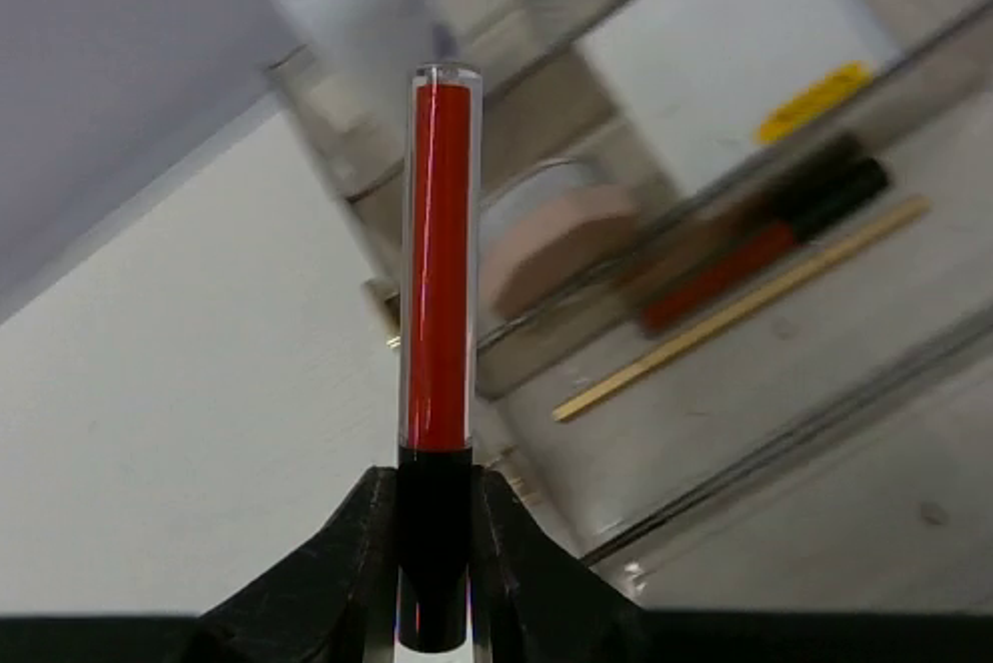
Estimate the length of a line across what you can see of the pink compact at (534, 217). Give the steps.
True size ≈ 3.7 cm
Edge pixels: (513, 185), (572, 275)
Apparent size = sqrt((572 - 513)^2 + (275 - 185)^2) = 108 px
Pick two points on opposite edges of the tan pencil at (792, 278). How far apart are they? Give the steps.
True size ≈ 15.7 cm
Edge pixels: (553, 418), (925, 201)
Apparent size = sqrt((925 - 553)^2 + (418 - 201)^2) = 431 px
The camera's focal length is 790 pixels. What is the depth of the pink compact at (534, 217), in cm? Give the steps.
Depth = focal length * true size / apparent size = 790 * 3.7 / 108 = 27.1 cm
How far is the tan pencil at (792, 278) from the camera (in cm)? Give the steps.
Depth = focal length * true size / apparent size = 790 * 15.7 / 431 = 28.8 cm
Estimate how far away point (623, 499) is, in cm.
30.3
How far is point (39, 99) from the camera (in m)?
0.374
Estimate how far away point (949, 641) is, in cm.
3.3
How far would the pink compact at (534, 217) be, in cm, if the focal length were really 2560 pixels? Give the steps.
Depth = focal length * true size / apparent size = 2560 * 3.7 / 108 = 87.7 cm
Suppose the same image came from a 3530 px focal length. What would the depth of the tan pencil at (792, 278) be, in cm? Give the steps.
Depth = focal length * true size / apparent size = 3530 * 15.7 / 431 = 128.6 cm
